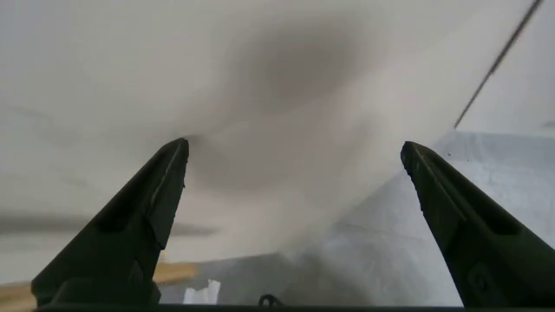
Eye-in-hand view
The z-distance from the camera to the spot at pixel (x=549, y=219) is 0.58 meters.
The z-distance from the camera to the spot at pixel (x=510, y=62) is 0.33 meters.
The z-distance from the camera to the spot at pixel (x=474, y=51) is 0.33 meters.
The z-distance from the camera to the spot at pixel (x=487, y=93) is 0.39 meters.
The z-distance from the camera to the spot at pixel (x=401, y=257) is 0.65 meters.
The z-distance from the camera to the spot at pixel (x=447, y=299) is 0.60 meters.
